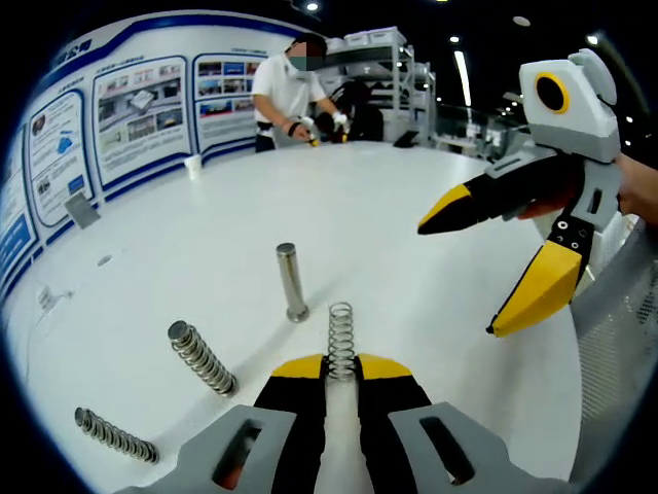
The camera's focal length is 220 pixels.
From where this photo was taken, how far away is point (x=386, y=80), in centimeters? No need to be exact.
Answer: About 267 cm.
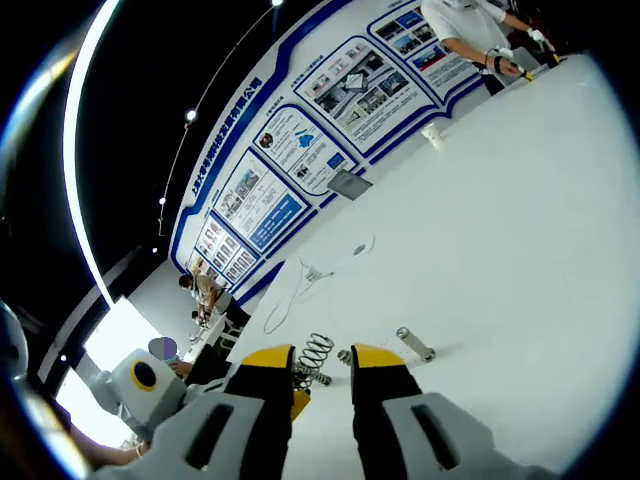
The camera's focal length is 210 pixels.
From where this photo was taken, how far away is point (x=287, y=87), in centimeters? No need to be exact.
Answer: About 172 cm.
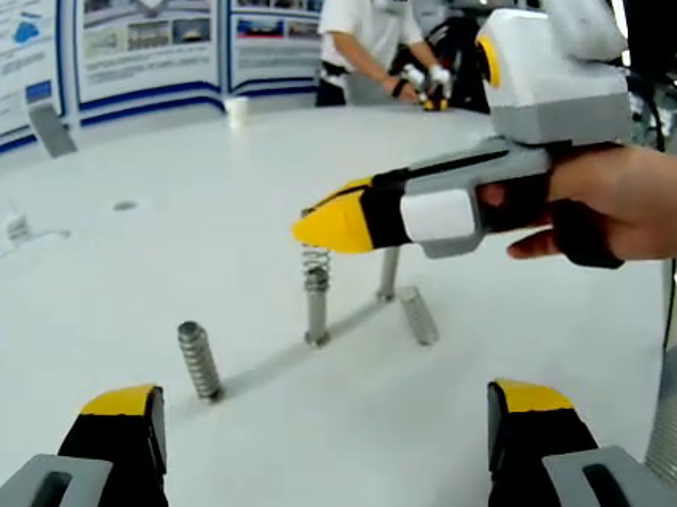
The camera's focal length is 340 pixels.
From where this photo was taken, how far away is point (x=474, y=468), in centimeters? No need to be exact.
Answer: About 15 cm.
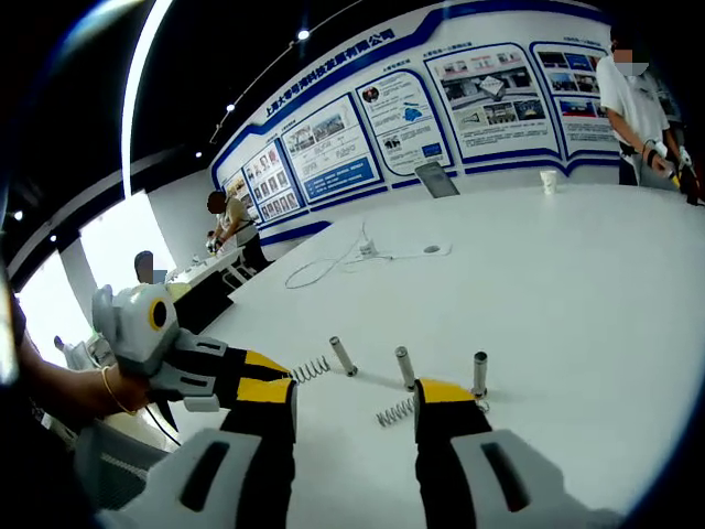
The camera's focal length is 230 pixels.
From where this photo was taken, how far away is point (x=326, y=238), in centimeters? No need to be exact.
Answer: About 99 cm.
